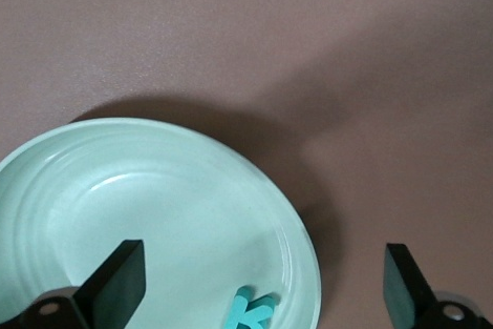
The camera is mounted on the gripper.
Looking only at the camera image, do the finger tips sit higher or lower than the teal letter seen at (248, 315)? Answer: The finger tips are higher in the camera image.
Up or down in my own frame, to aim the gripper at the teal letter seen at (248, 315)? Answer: To aim directly at the teal letter seen at (248, 315), the end effector must shift, in its own frame, down.
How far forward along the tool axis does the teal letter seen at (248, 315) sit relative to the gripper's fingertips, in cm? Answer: Approx. 7.3 centimeters.
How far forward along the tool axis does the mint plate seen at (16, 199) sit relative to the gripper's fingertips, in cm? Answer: Approx. 6.5 centimeters.
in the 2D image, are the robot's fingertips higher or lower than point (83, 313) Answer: In the 2D image, the robot's fingertips appear higher than point (83, 313).
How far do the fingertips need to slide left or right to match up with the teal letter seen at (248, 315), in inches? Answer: 0.6 inches left to line up with the teal letter seen at (248, 315).
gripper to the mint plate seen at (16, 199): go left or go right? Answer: From what I can see, left.
